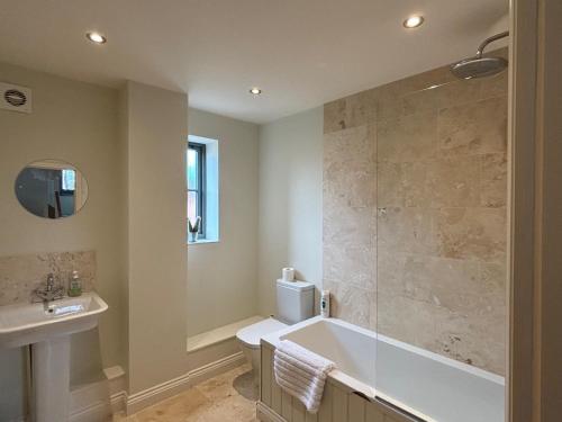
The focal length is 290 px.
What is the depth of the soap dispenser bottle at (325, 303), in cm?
257.6
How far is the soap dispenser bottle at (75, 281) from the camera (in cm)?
213.1
